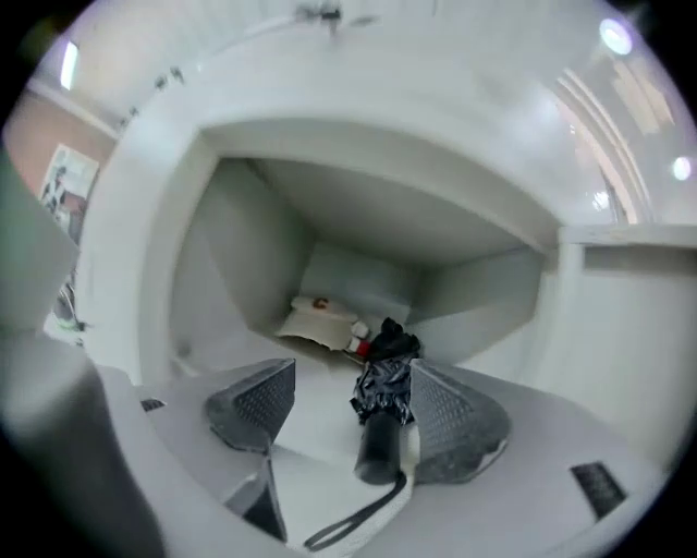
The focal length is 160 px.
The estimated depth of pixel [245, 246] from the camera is 0.201 meters.
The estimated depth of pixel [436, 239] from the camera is 0.212 meters.
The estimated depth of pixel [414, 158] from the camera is 0.068 meters.
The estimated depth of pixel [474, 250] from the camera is 0.189 meters.
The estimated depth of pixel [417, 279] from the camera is 0.417 meters.
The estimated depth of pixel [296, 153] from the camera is 0.084 meters.
